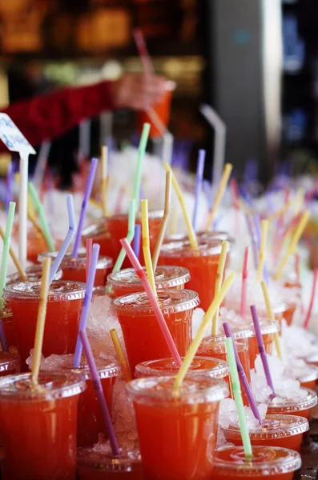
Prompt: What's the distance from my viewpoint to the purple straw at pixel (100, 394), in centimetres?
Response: Its depth is about 111 centimetres.

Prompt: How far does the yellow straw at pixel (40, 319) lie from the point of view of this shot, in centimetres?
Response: It's 109 centimetres away.

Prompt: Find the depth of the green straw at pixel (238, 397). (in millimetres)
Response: Somewhere near 1098 millimetres.

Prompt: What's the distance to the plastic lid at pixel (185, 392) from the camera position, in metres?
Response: Its depth is about 1.05 metres.

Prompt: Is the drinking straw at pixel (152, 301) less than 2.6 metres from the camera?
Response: yes

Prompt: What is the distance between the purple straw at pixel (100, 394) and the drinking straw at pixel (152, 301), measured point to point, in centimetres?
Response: Approximately 11 centimetres.

